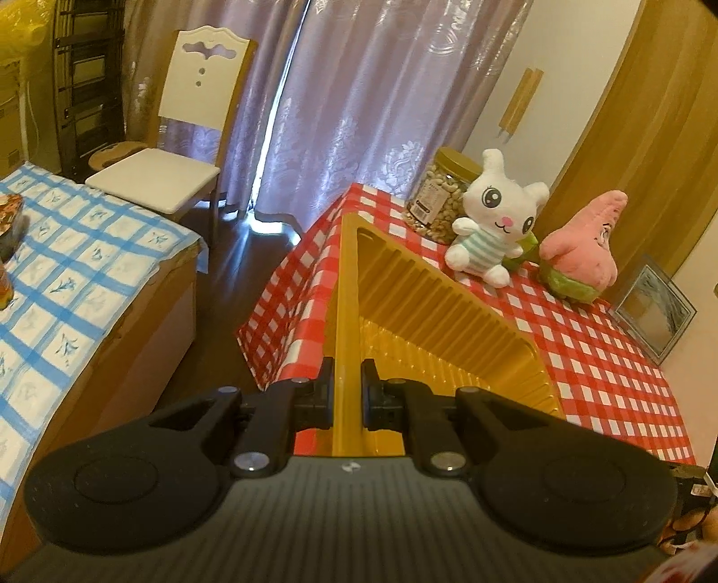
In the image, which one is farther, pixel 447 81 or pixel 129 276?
pixel 447 81

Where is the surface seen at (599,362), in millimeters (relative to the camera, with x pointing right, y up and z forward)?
(445, -140, 467)

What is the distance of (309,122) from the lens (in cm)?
132.6

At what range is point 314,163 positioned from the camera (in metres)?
1.44

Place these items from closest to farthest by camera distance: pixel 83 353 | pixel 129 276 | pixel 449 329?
1. pixel 449 329
2. pixel 83 353
3. pixel 129 276

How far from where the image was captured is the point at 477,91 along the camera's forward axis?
3.686 ft

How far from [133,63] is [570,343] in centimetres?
209.8

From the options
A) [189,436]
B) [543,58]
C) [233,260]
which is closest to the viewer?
[189,436]

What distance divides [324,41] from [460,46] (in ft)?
1.79

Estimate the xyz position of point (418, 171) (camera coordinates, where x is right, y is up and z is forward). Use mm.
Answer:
(296, 491, 1396)

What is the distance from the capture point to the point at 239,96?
103.9 centimetres

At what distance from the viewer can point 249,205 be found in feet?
5.36

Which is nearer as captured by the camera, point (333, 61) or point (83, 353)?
point (83, 353)

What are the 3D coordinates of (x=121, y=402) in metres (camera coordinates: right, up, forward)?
(-0.515, -0.267, 0.592)

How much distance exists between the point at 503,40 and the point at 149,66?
163.1 cm

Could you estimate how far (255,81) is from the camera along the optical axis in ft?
3.93

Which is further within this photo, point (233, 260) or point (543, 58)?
point (233, 260)

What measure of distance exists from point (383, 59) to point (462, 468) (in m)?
1.42

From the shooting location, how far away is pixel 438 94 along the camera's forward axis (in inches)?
46.26

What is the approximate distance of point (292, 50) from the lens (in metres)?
1.13

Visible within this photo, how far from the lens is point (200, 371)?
38.81 inches

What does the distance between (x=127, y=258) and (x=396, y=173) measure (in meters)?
1.14

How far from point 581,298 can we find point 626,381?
19.4 cm
